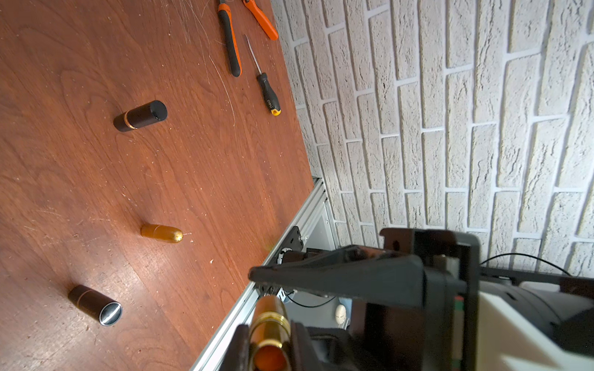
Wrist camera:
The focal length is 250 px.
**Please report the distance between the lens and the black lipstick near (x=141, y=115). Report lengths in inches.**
I'd say 9.9 in.

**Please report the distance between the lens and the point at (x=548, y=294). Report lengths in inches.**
I'd say 5.6 in.

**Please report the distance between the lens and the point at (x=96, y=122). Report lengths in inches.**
I'd say 10.3 in.

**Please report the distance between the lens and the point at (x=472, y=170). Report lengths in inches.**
I'd say 24.1 in.

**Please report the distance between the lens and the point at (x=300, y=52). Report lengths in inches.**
I'd say 25.2 in.

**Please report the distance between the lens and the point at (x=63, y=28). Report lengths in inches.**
I'd say 9.3 in.

